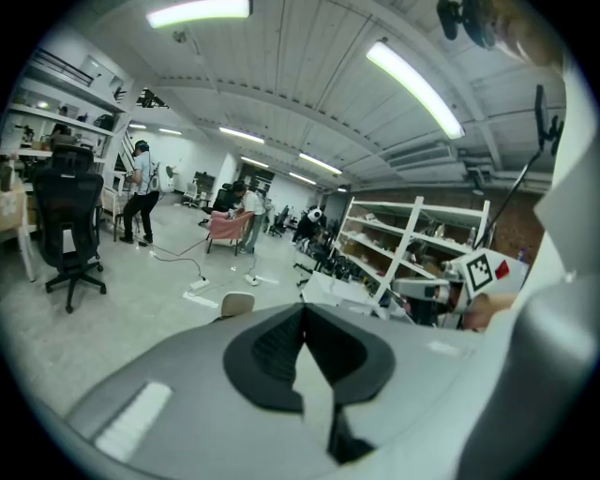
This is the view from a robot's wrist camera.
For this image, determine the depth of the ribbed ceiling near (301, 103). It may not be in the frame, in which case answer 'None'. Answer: 1.96 m from the camera.
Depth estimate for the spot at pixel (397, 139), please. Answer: It's about 1.96 m away.
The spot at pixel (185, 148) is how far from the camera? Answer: 3.61 m or so.
